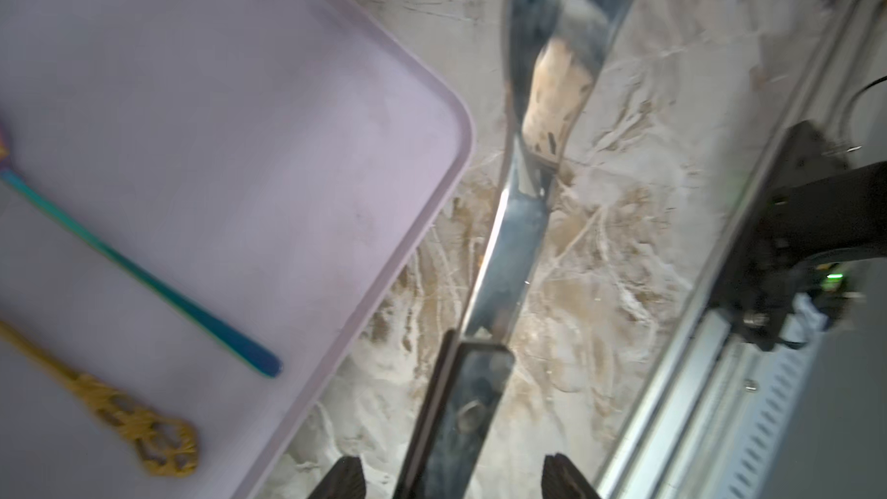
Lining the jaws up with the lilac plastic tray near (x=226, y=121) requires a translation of 12.8 cm left and 8.2 cm up.
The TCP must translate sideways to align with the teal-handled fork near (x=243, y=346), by 11.4 cm left.
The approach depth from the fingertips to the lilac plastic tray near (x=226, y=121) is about 13.8 cm.
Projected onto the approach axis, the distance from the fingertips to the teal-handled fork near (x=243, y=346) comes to 7.9 cm.
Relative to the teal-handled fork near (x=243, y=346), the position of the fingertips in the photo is lower.
